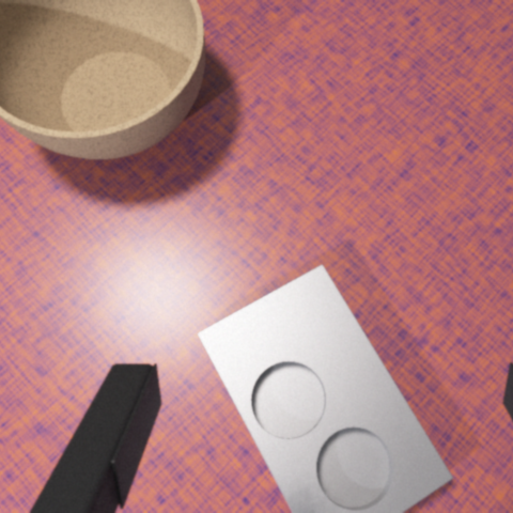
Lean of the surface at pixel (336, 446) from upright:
90°
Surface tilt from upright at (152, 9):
24°
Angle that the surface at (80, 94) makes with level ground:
0°
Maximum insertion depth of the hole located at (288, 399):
0.4 inches
